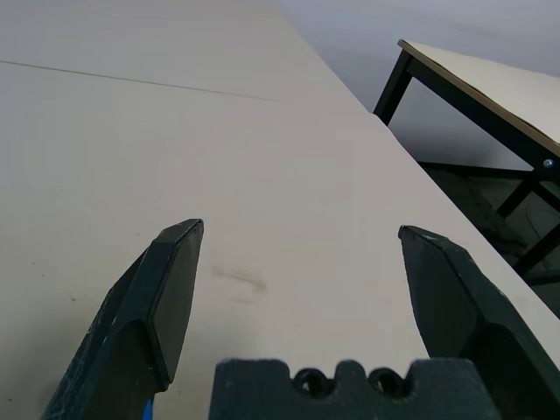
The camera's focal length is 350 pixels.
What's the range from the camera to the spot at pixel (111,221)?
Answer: 20.2 centimetres.
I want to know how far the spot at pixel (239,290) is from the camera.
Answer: 18.5 centimetres.
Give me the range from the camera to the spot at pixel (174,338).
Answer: 8.8 centimetres.
